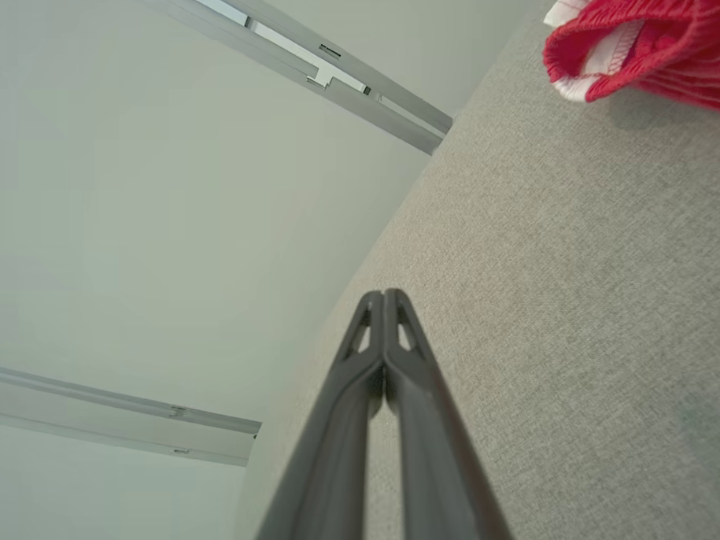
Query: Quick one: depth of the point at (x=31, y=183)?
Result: about 73.3 centimeters
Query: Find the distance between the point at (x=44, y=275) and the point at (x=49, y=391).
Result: about 41.2 centimeters
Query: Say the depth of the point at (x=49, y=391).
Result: about 105.9 centimeters
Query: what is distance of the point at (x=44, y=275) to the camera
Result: about 85.4 centimeters
